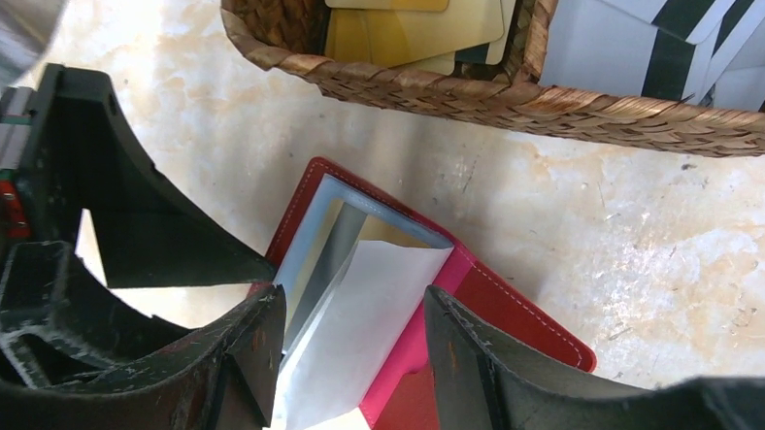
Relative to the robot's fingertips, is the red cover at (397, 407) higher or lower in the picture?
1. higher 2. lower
2.

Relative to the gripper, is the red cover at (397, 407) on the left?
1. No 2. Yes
1.

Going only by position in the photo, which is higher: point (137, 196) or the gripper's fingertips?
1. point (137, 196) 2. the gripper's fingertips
1.

